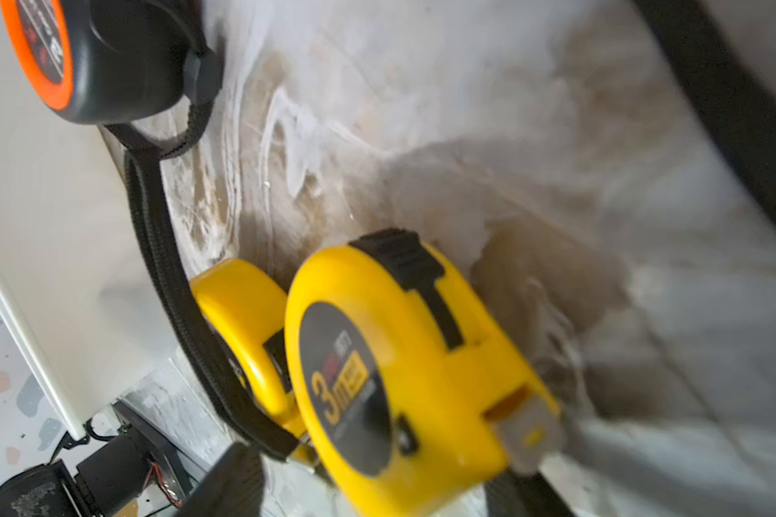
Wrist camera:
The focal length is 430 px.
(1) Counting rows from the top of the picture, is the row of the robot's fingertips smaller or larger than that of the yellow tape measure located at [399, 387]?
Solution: Larger.
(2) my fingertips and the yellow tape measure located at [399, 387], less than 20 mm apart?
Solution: No.
